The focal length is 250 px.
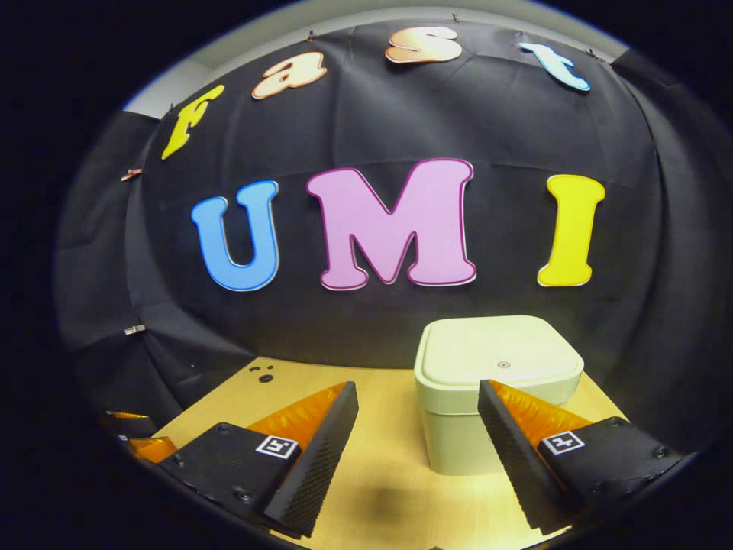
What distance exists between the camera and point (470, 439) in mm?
208

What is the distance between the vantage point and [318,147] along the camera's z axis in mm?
470

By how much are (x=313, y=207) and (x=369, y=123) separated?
0.242 meters

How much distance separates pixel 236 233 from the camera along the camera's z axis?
57.6 cm

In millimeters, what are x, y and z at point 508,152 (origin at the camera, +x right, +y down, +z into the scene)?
(274, -292, 381)

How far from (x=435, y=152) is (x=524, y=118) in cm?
23.3

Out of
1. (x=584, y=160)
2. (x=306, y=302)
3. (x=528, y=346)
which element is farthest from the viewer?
(x=306, y=302)

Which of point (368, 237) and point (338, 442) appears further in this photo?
point (368, 237)

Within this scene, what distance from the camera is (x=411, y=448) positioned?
37.2 cm

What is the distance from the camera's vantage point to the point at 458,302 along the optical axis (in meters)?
0.528

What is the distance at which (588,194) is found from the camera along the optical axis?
34.5 centimetres

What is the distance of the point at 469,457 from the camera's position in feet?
0.723

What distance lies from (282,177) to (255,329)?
52.4cm

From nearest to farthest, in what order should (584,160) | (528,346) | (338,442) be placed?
(338,442)
(528,346)
(584,160)

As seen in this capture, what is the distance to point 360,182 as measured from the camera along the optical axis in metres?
0.475

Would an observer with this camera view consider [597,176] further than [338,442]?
Yes

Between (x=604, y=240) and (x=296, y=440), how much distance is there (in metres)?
0.678

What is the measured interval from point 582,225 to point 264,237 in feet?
2.456

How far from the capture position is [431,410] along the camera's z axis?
21.5 cm

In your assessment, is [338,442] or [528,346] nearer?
[338,442]

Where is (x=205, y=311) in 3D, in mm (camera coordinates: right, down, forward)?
(-568, 131, 709)

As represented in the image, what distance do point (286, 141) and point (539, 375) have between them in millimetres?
667

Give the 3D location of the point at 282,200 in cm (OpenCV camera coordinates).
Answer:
(-20.3, -19.4, 52.8)
